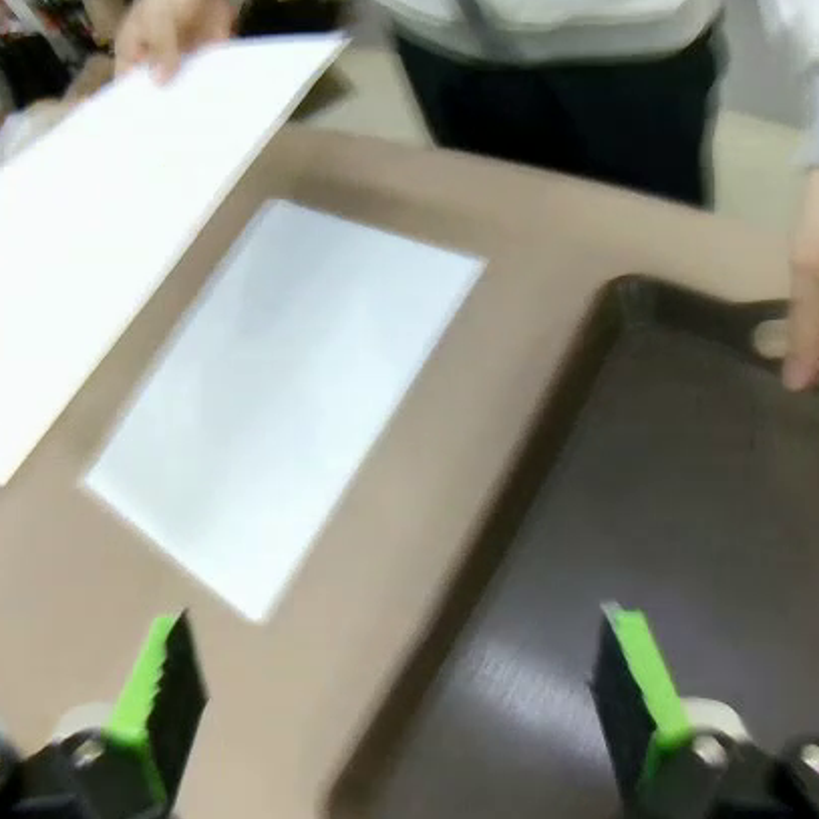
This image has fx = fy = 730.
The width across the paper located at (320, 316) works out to 29.0 centimeters.
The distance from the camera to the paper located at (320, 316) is 53.9 centimeters.
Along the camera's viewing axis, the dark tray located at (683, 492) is 39.2 centimeters out.
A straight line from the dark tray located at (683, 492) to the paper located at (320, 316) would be 29.0 centimeters long.
